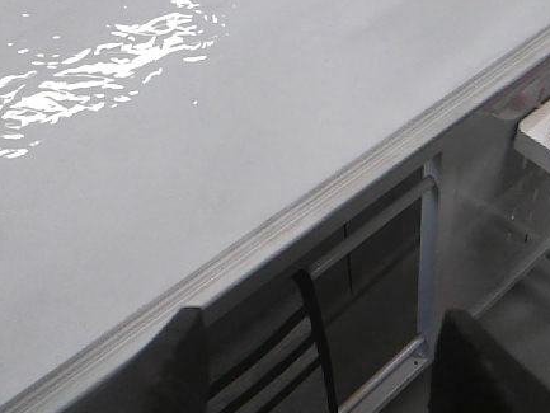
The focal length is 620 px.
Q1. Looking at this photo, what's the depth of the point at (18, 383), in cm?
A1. 29.8 cm

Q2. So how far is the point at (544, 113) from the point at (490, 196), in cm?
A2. 9.3 cm

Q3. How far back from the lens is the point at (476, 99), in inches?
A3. 15.5 in

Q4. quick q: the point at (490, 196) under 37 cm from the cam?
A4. no

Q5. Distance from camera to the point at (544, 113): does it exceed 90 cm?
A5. no

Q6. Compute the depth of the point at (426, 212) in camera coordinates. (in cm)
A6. 53.2 cm

